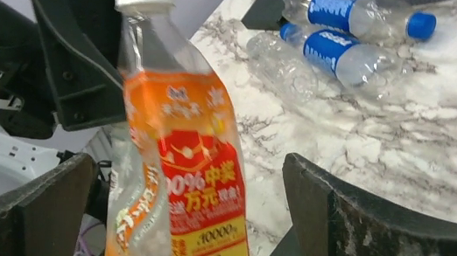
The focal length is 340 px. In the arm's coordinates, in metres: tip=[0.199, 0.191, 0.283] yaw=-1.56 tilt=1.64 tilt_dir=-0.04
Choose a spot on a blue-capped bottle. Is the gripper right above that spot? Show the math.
Blue-capped bottle: pixel (375, 18)
Going straight down, the gripper lands at: (188, 160)
Gap right in the image ≈ 0.122 m
Gap up in the image ≈ 0.312 m
Image right, in the arm's axes = (cos(yaw), sin(yaw)) = (cos(-1.56), sin(-1.56)) = (0.011, -1.000)
Image up, in the arm's axes = (-sin(yaw), cos(yaw)) = (1.000, 0.011)
Move = gap right × image right + gap up × image up = 0.122 × (0.011, -1.000) + 0.312 × (1.000, 0.011) = (0.313, -0.119) m
Goal = tip + move = (0.199, 0.191) + (0.313, -0.119) = (0.512, 0.072) m
Distance to move = √(0.313² + (-0.119)²) = 0.335 m
Lined up (within 0.02 m)? 0.335 ≥ 0.02, so no
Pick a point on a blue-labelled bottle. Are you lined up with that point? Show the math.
Blue-labelled bottle: pixel (367, 69)
Going straight down, the gripper lands at: (188, 160)
Gap right in the image ≈ 0.083 m
Gap up in the image ≈ 0.218 m
Image right, in the arm's axes = (cos(yaw), sin(yaw)) = (cos(-1.56), sin(-1.56)) = (0.011, -1.000)
Image up, in the arm's axes = (-sin(yaw), cos(yaw)) = (1.000, 0.011)
Move = gap right × image right + gap up × image up = 0.083 × (0.011, -1.000) + 0.218 × (1.000, 0.011) = (0.219, -0.081) m
Goal = tip + move = (0.199, 0.191) + (0.219, -0.081) = (0.418, 0.110) m
Distance to move = √(0.219² + (-0.081)²) = 0.233 m
Lined up (within 0.02 m)? 0.233 ≥ 0.02, so no
